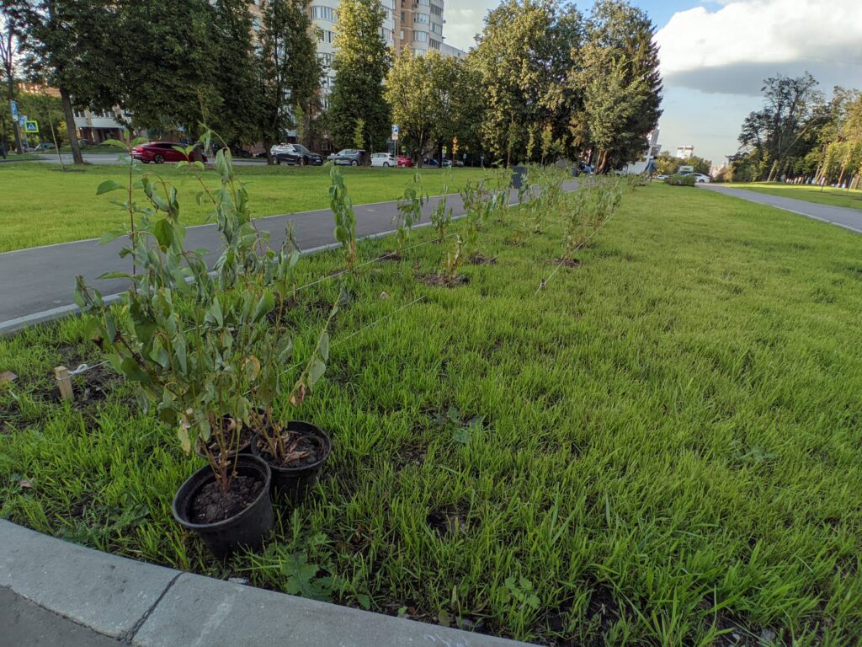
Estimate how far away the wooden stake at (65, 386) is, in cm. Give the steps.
Endpoints: (61, 365), (67, 402)
True span: about 19.7 cm
Apparent span = sqrt((67 - 61)^2 + (402 - 365)^2) = 37 px
Focal length: about 430 px
Distance = focal length * true span / apparent span = 430 * 19.7 / 37 = 228.9 cm
